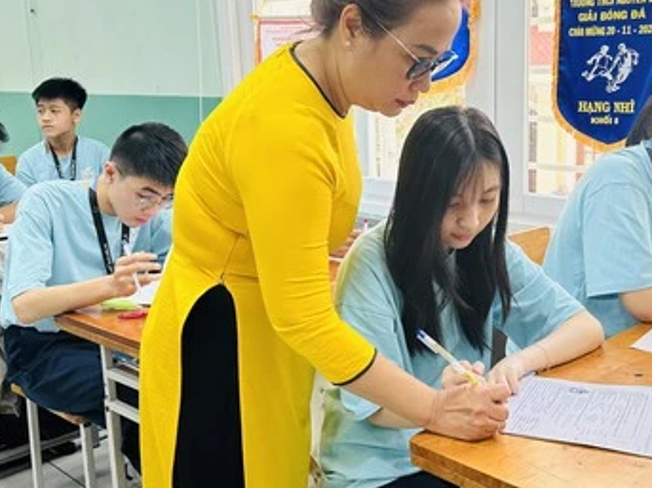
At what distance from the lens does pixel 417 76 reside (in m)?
1.15

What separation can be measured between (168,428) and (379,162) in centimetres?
213

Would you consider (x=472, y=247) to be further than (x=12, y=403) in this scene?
No

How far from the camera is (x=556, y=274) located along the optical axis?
6.06 ft

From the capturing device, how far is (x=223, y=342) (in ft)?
4.45

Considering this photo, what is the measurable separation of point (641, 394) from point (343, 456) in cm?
50

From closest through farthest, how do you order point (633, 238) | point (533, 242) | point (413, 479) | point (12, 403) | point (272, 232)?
point (272, 232) < point (413, 479) < point (633, 238) < point (533, 242) < point (12, 403)

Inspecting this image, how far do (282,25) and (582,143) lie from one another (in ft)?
4.99

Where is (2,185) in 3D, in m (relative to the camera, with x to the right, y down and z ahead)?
(-1.33, -0.24, 3.54)

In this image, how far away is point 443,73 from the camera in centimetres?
290

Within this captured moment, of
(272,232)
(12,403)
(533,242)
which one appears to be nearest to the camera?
(272,232)

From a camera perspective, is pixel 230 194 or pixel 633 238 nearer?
pixel 230 194

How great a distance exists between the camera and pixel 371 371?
1.16m

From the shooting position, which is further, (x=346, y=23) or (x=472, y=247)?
(x=472, y=247)

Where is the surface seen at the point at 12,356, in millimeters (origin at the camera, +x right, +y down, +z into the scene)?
(-856, 308, 2333)

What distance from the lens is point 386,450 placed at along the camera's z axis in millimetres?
1361

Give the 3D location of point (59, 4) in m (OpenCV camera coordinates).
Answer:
(-1.43, -1.29, 4.64)

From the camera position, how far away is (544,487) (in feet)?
3.32

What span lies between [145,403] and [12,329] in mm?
1035

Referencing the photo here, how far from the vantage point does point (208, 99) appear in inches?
153

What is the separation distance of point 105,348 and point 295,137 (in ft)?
3.58

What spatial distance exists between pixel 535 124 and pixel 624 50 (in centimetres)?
41

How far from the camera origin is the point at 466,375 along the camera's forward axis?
1206 millimetres
